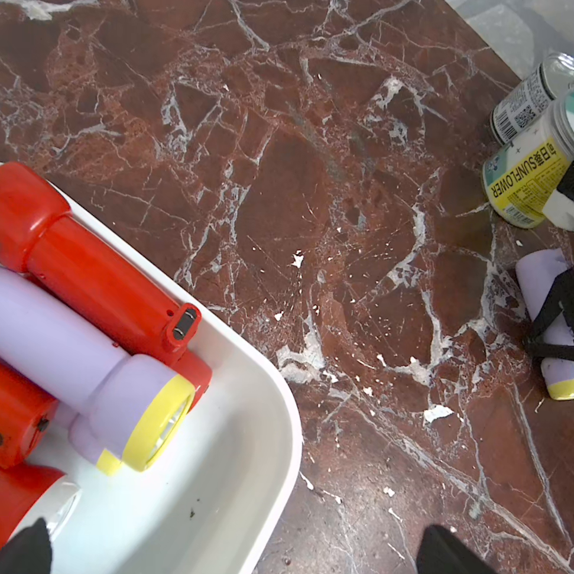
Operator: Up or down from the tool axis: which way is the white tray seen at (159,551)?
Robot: down
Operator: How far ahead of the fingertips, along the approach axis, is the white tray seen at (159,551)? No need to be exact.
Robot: about 4 in
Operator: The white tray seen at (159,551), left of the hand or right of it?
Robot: left
